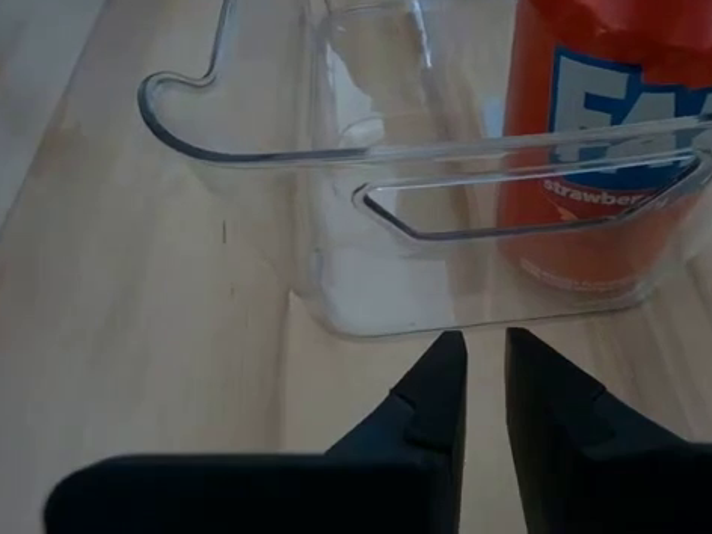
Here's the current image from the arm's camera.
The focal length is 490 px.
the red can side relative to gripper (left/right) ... Right
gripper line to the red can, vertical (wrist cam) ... Up: 6.1 centimeters
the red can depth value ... 10.8 centimeters
